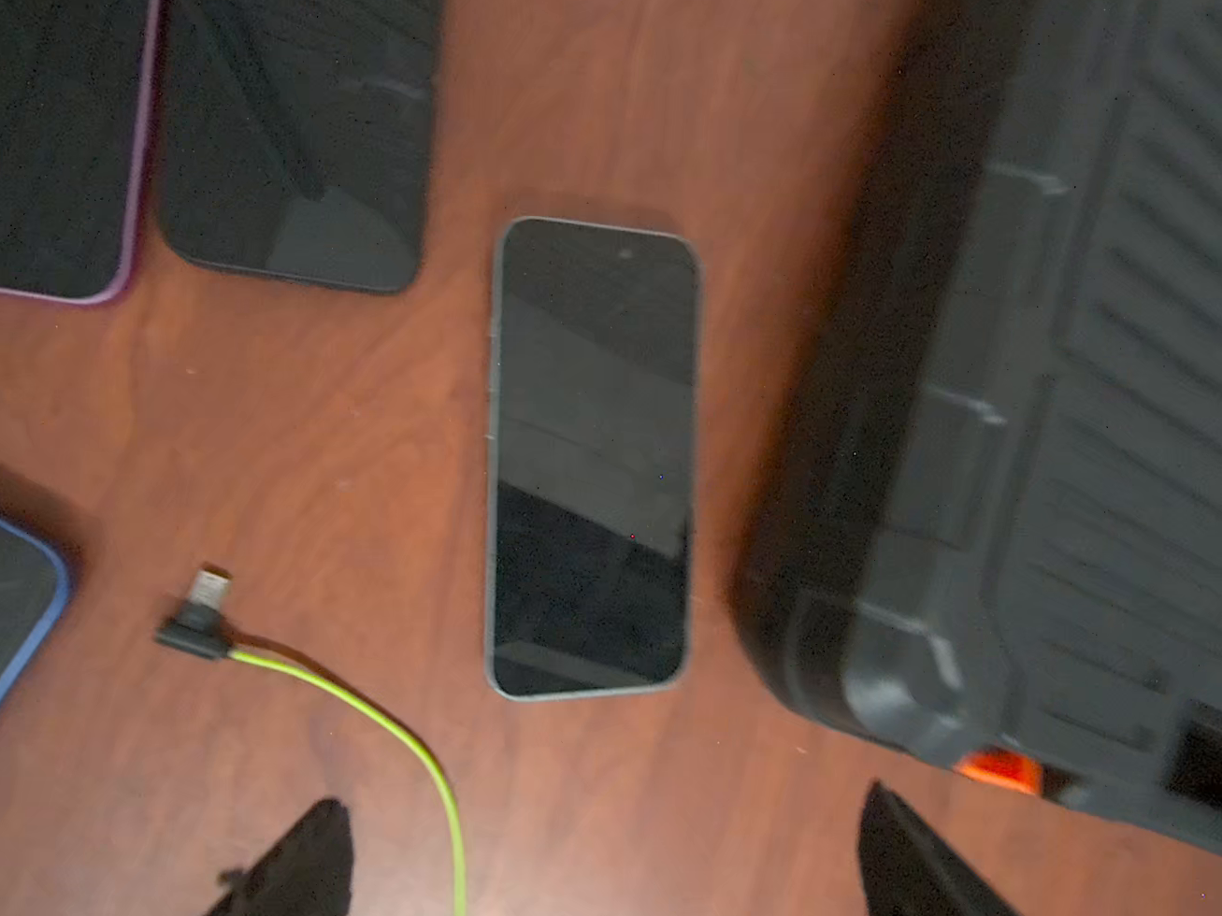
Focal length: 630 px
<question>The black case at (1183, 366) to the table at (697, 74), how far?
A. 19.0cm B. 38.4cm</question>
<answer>A</answer>
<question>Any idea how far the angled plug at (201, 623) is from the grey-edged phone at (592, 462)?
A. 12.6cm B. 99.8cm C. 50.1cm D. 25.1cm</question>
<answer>A</answer>
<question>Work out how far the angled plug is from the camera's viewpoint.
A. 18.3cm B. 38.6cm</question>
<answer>A</answer>
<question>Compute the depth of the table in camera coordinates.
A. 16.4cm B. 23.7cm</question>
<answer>B</answer>
